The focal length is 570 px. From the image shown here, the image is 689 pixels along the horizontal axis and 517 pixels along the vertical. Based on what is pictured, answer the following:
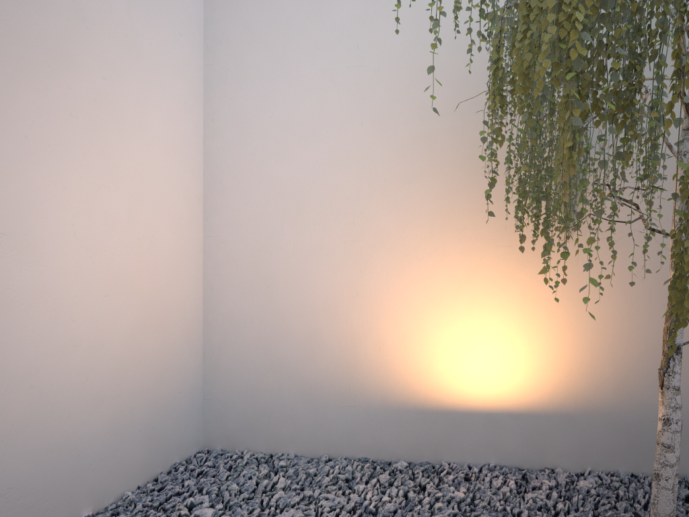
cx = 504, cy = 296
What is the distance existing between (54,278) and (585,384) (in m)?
2.31

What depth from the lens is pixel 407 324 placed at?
2.95m

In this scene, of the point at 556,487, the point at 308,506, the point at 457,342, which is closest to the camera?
the point at 308,506

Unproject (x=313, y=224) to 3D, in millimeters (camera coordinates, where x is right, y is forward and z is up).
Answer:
(-995, 2943, 376)

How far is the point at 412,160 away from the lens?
9.45 ft

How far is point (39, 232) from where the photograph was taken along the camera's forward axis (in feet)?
6.63

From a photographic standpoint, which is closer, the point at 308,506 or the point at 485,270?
the point at 308,506

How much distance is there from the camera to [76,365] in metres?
2.22

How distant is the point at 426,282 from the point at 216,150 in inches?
51.4

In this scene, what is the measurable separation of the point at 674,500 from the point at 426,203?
1818mm

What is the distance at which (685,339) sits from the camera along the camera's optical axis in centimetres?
286

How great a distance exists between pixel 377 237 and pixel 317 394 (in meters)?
0.90

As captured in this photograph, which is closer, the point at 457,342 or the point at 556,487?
the point at 556,487

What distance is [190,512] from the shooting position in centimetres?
240

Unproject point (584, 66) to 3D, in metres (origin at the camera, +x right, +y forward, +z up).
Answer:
(0.19, 1.41, 0.57)

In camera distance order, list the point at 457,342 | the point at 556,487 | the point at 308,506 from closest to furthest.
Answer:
the point at 308,506, the point at 556,487, the point at 457,342

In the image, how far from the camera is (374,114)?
287 centimetres

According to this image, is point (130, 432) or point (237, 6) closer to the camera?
point (130, 432)

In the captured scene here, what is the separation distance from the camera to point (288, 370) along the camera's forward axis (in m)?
3.02

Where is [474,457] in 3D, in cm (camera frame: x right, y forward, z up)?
(-14, 299, -85)

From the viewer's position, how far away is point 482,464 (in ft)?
9.70

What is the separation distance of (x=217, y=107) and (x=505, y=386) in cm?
209

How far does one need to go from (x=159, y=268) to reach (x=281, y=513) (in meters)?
1.28
